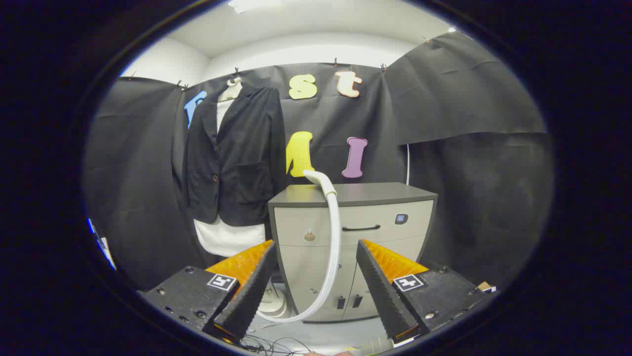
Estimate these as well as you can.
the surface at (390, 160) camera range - 999 millimetres
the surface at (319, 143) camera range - 993 millimetres
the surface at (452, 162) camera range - 598 millimetres
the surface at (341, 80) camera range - 927 millimetres
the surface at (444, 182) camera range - 664 millimetres
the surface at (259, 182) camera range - 540 millimetres
